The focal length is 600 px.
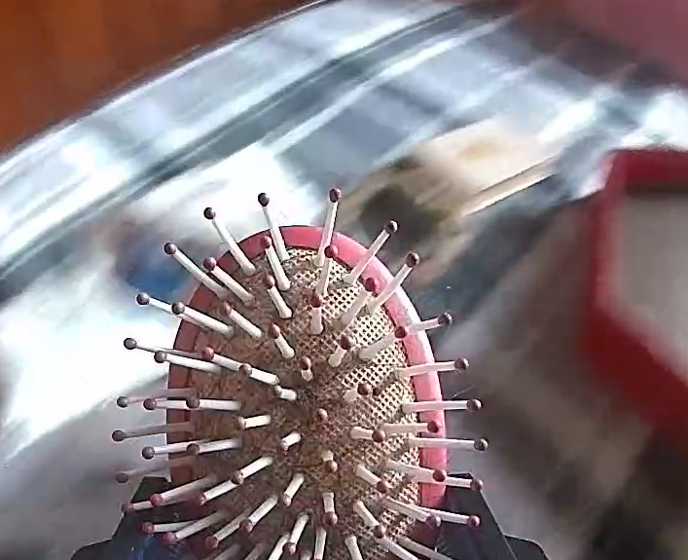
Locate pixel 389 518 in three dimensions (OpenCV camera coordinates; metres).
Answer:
(0.009, 0.044, 0.103)

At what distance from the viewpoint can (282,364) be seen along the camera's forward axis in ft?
0.35

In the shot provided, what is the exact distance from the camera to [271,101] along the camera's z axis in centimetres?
46.5

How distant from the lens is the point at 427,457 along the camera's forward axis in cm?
11.2

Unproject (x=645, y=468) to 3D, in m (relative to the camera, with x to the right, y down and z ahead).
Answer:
(0.155, 0.092, 0.263)

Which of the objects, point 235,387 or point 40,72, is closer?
point 235,387

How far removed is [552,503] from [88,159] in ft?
1.27

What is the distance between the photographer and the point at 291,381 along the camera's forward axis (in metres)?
0.11

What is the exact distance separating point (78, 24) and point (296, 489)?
0.46m

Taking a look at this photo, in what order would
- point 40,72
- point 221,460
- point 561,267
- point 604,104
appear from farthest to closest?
point 604,104, point 40,72, point 561,267, point 221,460

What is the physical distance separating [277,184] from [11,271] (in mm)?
183

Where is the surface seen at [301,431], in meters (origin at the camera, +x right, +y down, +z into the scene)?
(-0.008, 0.027, 0.104)

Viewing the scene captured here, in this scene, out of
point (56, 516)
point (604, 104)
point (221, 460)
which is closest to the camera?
point (221, 460)

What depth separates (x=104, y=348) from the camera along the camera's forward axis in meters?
0.30

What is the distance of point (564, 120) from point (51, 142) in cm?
42.6

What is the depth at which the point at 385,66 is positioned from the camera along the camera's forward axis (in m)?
0.51

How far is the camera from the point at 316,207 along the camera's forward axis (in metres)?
0.37

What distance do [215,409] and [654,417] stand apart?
258 millimetres

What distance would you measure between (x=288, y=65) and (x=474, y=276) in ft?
0.92

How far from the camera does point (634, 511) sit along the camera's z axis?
0.816 feet

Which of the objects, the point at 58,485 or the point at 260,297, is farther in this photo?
the point at 58,485

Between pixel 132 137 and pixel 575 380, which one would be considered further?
pixel 132 137

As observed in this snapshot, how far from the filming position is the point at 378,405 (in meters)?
0.11
